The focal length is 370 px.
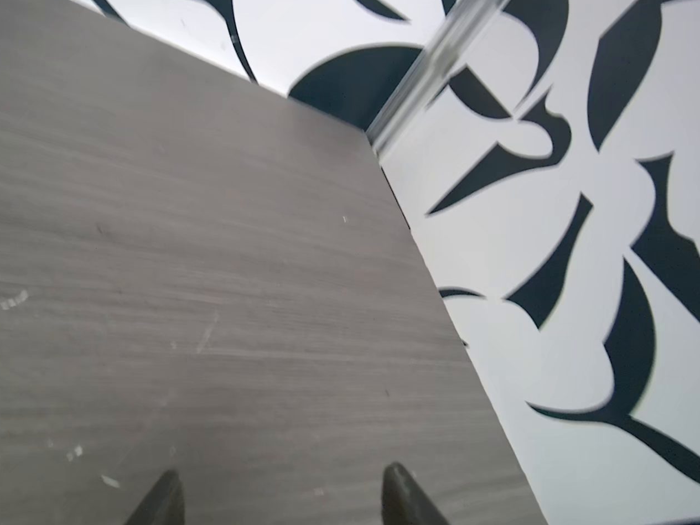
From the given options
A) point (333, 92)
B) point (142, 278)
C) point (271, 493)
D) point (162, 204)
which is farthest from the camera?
point (333, 92)

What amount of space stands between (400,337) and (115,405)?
0.669 ft

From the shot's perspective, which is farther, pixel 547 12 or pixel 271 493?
pixel 547 12

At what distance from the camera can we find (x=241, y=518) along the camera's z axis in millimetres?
155

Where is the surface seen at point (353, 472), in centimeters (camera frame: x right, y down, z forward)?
(0.0, 10.6, 20.2)

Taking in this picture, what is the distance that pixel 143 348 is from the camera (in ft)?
0.558

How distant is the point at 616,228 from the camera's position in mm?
342

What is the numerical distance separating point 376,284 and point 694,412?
227mm

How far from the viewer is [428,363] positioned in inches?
11.78

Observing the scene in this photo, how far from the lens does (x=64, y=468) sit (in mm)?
126

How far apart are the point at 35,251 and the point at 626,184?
42.0cm

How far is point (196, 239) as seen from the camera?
0.231m

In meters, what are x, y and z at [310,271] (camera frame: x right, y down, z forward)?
(-0.033, 0.006, 0.281)

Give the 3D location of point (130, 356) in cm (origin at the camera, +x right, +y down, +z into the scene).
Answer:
(-10.5, 4.2, 16.4)

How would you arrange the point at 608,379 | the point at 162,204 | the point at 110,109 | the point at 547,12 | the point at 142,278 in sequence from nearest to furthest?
the point at 142,278 < the point at 162,204 < the point at 110,109 < the point at 608,379 < the point at 547,12

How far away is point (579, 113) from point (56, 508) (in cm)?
45.5

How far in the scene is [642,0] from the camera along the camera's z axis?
1.163 ft

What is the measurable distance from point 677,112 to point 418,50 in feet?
0.928

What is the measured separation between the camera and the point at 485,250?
0.428 m

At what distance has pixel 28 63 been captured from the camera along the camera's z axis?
235 millimetres

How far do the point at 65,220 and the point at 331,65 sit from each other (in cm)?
38.1

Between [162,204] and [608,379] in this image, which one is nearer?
[162,204]

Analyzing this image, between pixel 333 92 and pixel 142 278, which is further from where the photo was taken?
pixel 333 92
